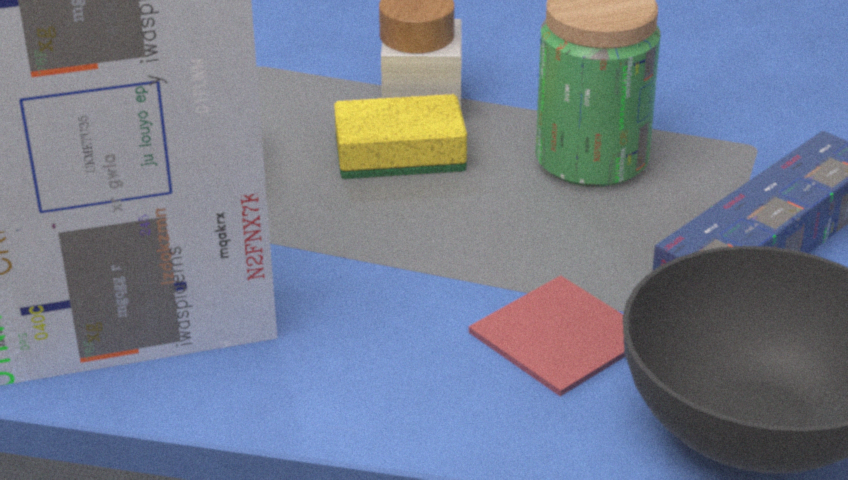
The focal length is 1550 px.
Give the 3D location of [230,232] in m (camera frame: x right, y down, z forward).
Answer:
(-0.107, -0.004, 0.859)

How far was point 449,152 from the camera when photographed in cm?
104.6

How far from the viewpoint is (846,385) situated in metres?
0.851

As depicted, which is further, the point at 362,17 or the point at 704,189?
the point at 362,17

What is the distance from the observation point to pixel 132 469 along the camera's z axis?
2.817 ft

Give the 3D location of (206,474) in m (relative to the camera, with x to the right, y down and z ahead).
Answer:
(-0.119, 0.128, 0.849)

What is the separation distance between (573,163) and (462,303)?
14.8cm

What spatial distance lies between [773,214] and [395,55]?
0.952ft

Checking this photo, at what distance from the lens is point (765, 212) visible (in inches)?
37.28

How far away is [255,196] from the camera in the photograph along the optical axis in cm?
85.0

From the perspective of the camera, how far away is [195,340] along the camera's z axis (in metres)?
0.894

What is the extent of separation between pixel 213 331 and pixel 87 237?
3.91 inches

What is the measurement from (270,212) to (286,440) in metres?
0.221

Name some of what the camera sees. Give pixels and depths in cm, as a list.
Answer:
- jar (597, 89): 99.1 cm
- bowl (745, 355): 88.1 cm

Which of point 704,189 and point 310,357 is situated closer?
point 310,357

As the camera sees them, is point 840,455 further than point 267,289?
No

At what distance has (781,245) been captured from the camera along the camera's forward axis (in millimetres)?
940

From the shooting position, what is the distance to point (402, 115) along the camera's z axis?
1059 mm
